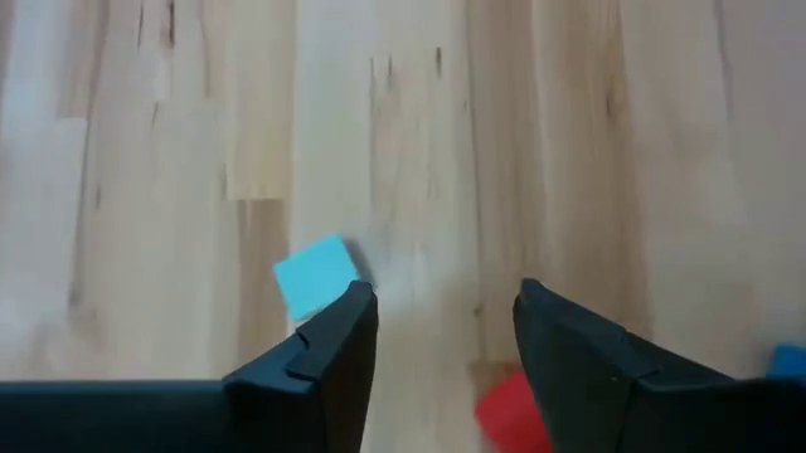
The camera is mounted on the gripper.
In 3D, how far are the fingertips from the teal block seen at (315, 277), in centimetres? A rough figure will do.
~10 cm
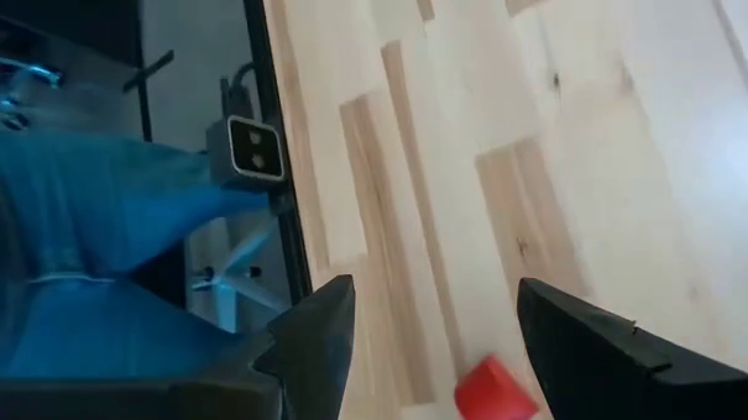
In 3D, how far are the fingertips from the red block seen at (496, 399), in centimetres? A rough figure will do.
~13 cm
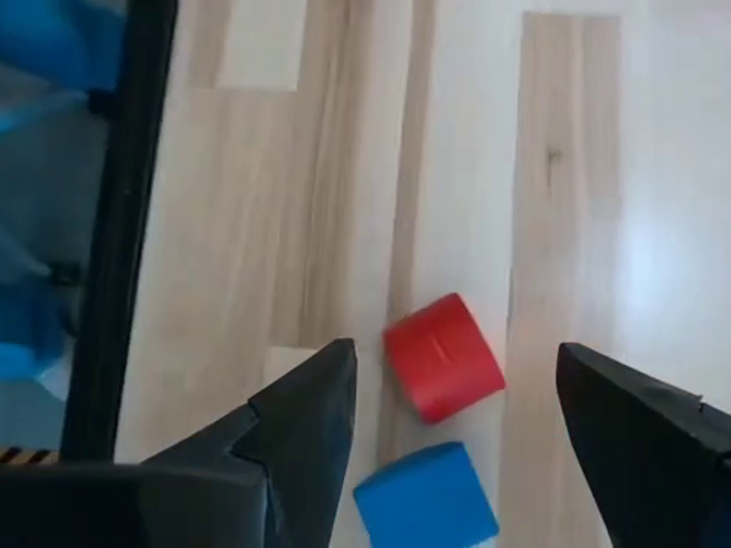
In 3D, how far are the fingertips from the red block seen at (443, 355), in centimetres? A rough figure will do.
~5 cm
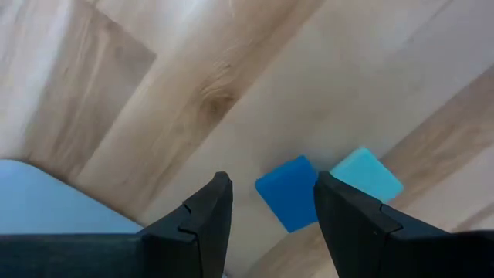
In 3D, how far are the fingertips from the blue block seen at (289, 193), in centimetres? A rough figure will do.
~3 cm
